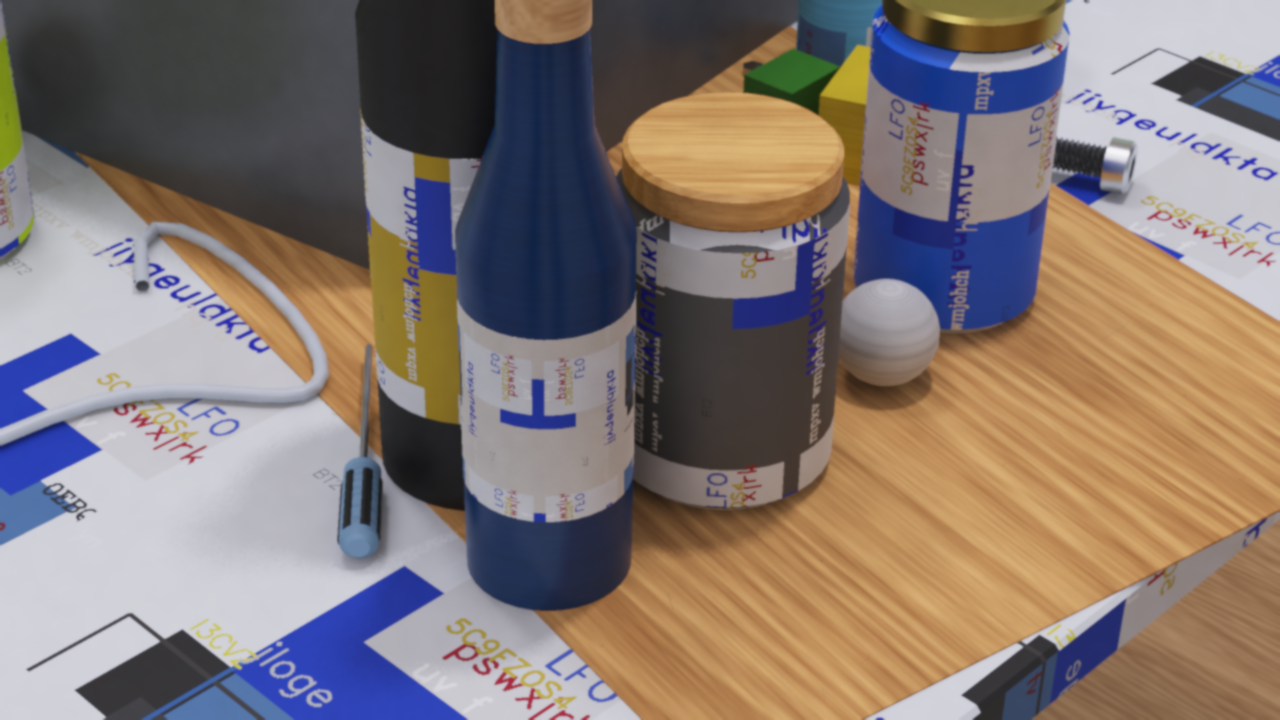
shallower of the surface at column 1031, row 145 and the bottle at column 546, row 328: the bottle at column 546, row 328
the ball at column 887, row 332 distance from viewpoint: 35.5 inches
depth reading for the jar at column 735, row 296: 31.6 inches
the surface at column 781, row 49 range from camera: 46.4 inches
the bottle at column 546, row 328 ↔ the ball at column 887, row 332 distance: 8.0 inches
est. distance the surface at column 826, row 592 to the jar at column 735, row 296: 4.4 inches
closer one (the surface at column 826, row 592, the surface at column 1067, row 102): the surface at column 826, row 592
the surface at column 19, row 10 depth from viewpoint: 41.5 inches
